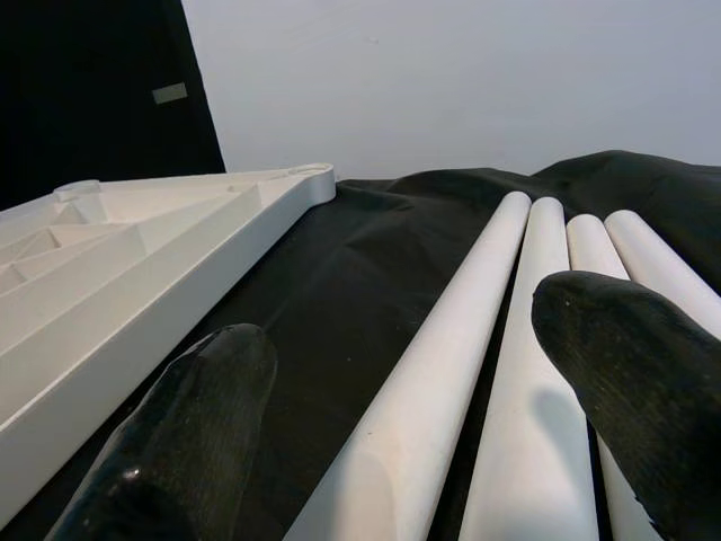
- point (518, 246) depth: 10.3 in
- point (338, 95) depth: 23.2 in
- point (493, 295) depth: 8.3 in
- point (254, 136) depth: 25.5 in
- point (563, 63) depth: 19.5 in
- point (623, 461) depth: 2.8 in
